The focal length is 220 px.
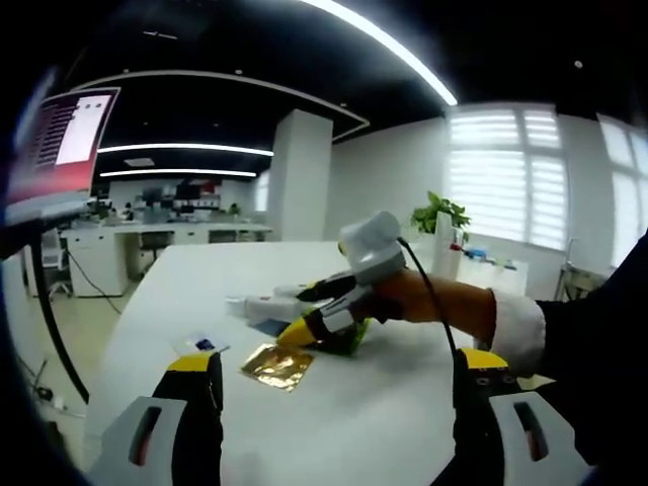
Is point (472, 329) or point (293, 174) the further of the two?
point (293, 174)

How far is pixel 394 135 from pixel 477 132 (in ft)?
4.386

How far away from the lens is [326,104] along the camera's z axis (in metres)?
2.482

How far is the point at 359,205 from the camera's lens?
11.565 feet

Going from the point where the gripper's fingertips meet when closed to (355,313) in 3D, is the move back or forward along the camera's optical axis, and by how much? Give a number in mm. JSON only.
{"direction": "forward", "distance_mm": 108}

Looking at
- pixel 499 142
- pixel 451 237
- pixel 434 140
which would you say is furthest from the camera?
pixel 434 140

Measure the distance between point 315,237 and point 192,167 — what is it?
4.094 m

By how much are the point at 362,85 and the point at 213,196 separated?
171.93 inches

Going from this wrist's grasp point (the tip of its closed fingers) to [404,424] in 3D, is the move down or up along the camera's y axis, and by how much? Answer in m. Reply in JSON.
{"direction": "down", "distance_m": 0.092}

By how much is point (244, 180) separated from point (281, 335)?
6218mm

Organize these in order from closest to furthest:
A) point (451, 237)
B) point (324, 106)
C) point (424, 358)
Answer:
1. point (424, 358)
2. point (451, 237)
3. point (324, 106)

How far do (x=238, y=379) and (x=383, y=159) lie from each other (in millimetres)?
3467

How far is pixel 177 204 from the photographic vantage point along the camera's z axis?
3961 mm

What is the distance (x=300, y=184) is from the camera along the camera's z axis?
2.870 meters

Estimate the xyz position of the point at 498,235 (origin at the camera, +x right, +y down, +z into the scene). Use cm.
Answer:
(187.6, -23.4, 191.3)

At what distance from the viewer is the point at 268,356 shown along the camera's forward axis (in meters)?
0.218

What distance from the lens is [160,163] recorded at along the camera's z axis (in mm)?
3694

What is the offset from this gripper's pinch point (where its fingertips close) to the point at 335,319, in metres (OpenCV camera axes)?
(0.004, 0.020, 0.106)

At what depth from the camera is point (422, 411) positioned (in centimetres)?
14.5

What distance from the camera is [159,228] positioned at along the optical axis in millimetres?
1860

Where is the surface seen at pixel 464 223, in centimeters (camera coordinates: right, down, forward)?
(77.5, -19.5, 110.1)

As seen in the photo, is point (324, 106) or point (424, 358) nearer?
point (424, 358)

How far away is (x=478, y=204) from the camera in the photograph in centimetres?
207.8

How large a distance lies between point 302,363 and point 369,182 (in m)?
3.442

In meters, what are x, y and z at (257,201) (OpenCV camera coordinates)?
(-2.010, -1.417, 5.269)

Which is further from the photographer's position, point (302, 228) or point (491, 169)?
point (302, 228)

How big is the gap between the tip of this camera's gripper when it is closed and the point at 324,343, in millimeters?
147
